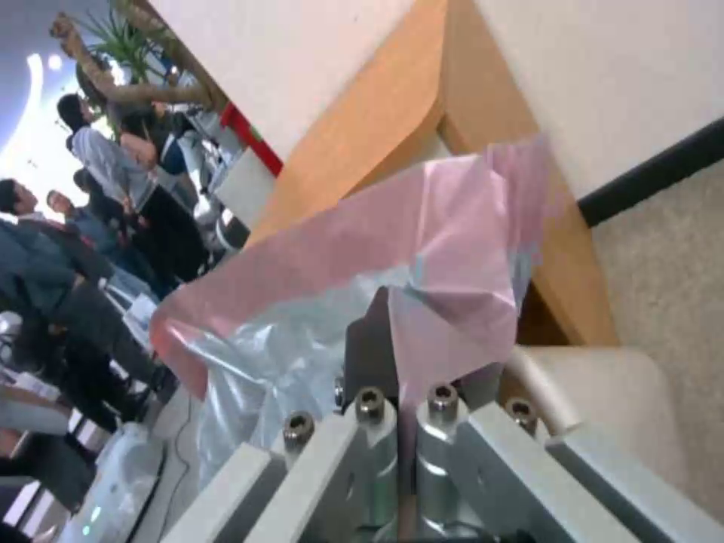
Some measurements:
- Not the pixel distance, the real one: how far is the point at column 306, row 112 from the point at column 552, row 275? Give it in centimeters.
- Somewhere around 48.2 cm.
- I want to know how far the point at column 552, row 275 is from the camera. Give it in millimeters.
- Somewhere near 396 mm.
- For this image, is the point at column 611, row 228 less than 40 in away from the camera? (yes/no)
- yes
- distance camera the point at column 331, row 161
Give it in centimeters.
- Close to 44.4 cm.
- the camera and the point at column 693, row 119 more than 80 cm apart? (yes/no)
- no
